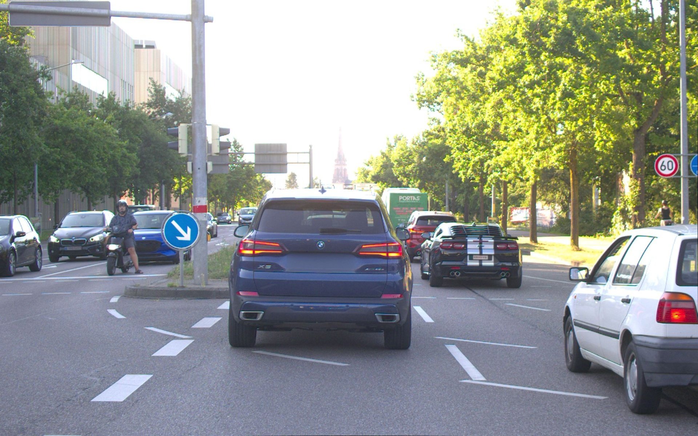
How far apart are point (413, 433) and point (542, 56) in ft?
93.5

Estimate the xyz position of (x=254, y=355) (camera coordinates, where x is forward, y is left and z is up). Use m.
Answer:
(12.85, 0.95, -1.45)

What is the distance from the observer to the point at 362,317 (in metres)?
12.1

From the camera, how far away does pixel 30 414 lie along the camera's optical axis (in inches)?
368

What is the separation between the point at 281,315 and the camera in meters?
12.1

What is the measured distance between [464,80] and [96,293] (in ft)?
116

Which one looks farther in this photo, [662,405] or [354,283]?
[354,283]

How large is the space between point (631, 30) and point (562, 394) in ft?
84.8

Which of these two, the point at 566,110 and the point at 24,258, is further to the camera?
the point at 566,110

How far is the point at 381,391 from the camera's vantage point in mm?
10604

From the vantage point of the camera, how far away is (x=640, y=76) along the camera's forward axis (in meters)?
38.1

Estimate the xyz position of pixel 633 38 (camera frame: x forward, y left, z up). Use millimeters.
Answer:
(34616, -7976, 4835)

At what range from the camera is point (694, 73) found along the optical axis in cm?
3155

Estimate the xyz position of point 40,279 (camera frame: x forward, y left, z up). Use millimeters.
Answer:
(27148, 6675, -1439)

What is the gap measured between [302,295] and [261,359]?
3.15ft

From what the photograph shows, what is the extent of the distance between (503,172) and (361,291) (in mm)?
52009

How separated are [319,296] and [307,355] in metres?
1.18

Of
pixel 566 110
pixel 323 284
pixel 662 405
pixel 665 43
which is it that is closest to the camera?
pixel 662 405

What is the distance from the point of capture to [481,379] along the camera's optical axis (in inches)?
447

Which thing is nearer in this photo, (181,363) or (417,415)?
(417,415)

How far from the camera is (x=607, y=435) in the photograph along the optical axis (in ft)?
28.3

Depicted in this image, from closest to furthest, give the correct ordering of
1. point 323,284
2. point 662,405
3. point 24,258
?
point 662,405
point 323,284
point 24,258

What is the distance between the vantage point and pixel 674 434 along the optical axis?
8.72m
